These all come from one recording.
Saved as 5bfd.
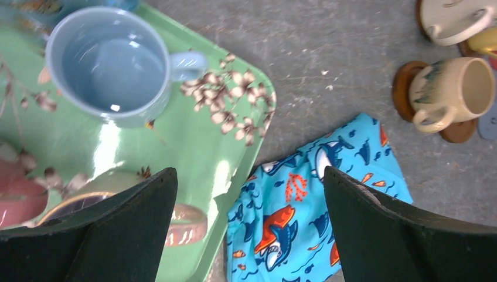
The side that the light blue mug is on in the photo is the left.
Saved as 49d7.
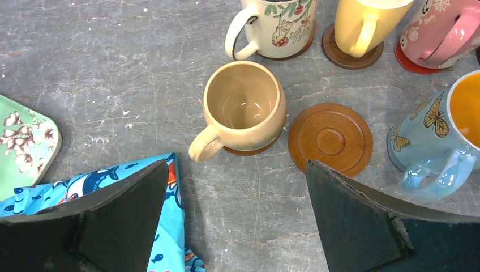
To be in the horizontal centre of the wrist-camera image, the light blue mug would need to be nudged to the left.
